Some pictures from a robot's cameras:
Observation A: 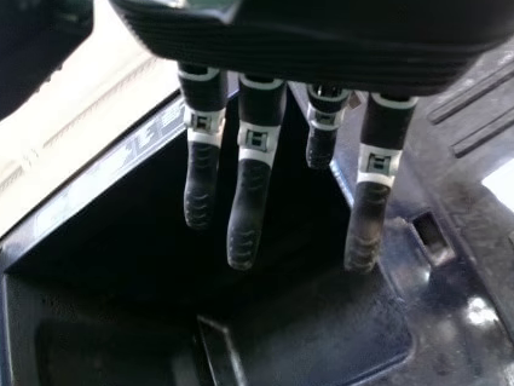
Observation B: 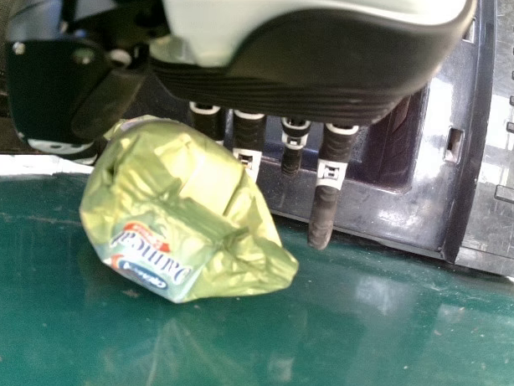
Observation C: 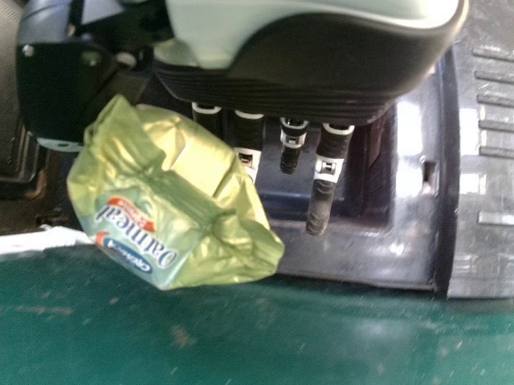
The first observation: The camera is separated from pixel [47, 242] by 13 in.
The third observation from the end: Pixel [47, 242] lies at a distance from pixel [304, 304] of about 11 in.
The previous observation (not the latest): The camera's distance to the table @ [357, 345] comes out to 3 in.
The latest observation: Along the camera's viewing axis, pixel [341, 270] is 8 in out.
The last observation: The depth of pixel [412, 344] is 5 in.
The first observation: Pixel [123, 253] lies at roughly 15 in from the camera.
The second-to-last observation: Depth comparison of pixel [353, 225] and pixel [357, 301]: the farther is pixel [353, 225].
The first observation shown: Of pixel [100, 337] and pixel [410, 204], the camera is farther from pixel [100, 337].
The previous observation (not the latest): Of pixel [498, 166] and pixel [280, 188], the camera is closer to pixel [498, 166].
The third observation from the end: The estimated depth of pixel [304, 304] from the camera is 20 in.
